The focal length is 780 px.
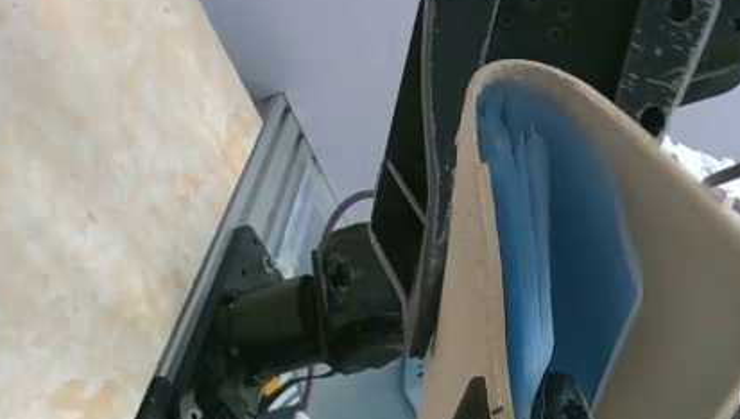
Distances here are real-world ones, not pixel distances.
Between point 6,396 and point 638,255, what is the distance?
327mm

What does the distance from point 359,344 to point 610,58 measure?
0.308 m

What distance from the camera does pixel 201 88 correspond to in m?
0.648

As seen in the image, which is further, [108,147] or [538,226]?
[108,147]

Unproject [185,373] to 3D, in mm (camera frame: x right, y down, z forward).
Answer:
(-109, 100, 491)

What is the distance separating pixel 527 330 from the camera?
0.383ft

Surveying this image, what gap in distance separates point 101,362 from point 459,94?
29.9 centimetres

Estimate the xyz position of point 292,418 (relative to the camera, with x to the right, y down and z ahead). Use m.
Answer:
(-0.056, 0.158, 0.593)

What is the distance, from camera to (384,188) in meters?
0.254

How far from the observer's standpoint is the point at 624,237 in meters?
0.125

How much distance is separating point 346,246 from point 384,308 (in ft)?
0.169

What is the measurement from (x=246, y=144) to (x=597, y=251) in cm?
59.1

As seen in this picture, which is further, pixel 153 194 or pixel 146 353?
pixel 153 194

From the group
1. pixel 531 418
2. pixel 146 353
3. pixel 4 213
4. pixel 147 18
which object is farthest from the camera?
pixel 147 18

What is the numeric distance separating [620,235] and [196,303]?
0.443 metres

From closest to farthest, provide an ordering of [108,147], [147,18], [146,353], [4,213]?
[4,213]
[146,353]
[108,147]
[147,18]

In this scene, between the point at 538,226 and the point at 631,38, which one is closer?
the point at 538,226

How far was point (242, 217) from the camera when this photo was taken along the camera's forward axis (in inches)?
25.35

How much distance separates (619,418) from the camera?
0.124m

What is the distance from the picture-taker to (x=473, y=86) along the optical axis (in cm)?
15.1

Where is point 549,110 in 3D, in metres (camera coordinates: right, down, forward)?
(0.032, -0.018, 0.136)

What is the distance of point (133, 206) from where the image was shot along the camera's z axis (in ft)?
1.667

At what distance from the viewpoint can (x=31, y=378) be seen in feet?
1.269
